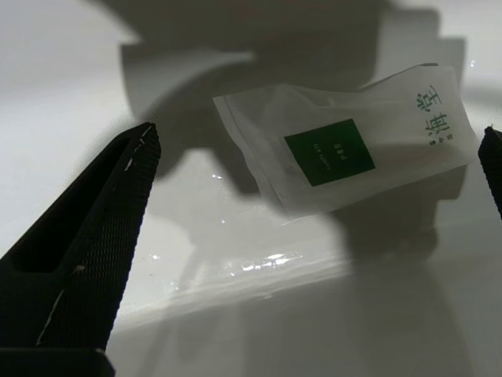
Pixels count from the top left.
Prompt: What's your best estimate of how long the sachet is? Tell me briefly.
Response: The physical length of the sachet comes to roughly 8.9 cm.

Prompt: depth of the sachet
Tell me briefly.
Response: Relative to the camera, the sachet sits at a depth of 17.1 cm.

